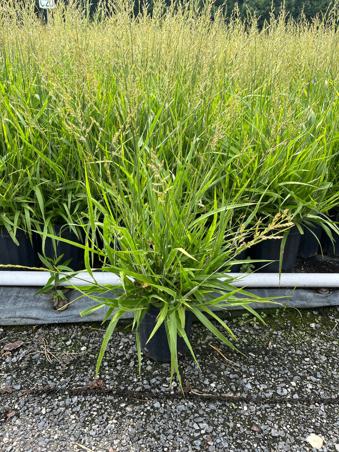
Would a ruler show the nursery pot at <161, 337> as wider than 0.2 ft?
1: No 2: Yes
2: Yes
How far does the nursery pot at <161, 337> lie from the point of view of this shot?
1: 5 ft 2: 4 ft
1: 5 ft
